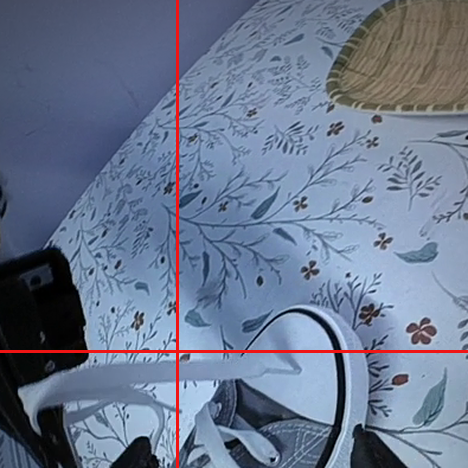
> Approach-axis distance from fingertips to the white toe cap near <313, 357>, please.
Approximately 9.1 centimetres
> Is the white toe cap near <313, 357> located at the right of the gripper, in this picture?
Yes
